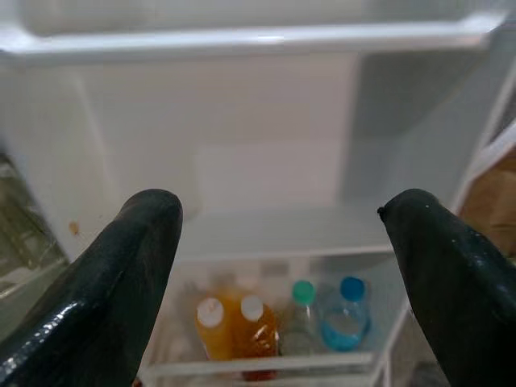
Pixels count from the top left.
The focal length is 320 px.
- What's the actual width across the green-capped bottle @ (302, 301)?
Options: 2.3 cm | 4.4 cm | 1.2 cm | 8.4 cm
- 4.4 cm
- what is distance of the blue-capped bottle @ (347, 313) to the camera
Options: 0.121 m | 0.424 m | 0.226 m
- 0.424 m
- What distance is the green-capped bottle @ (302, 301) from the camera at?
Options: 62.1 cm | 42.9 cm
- 42.9 cm
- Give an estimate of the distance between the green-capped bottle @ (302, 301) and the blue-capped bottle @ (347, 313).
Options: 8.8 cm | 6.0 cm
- 6.0 cm
